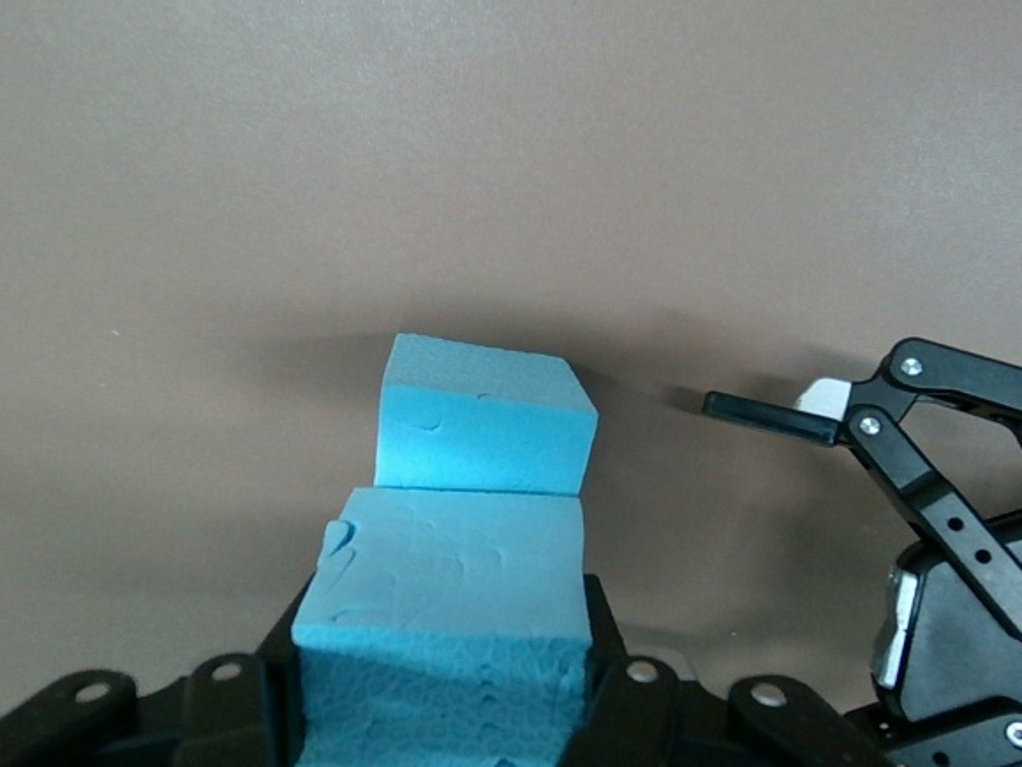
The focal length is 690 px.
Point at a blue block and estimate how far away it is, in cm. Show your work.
Position in the image: (474, 418)
Edge pixels: (381, 409), (596, 423)
Apparent span = sqrt((596 - 381)^2 + (423 - 409)^2) = 215 px
True span: about 5.6 cm
Depth = focal length * true span / apparent span = 690 * 5.6 / 215 = 18.0 cm
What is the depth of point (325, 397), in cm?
23.7
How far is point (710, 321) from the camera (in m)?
0.242
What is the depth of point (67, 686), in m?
0.104
